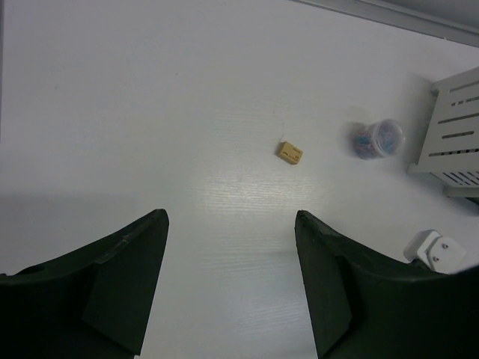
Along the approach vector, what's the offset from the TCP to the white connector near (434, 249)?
6.3 centimeters

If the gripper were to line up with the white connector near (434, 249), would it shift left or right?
Right

